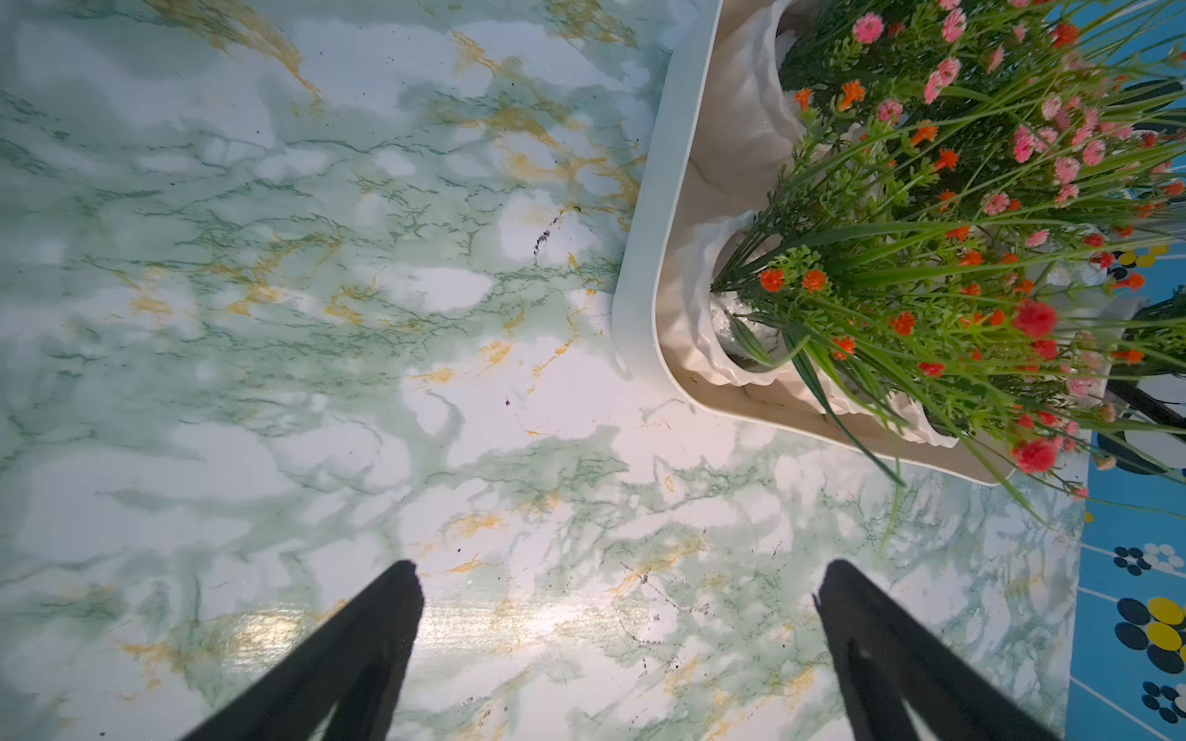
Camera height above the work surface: 250 millimeters
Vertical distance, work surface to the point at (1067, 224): 154 millimeters
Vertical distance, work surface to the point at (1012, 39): 153 millimeters
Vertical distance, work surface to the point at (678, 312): 68 millimeters
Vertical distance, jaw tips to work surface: 164 millimeters
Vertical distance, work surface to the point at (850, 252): 134 millimeters
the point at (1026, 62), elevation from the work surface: 154 millimeters
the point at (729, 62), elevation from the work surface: 58 millimeters
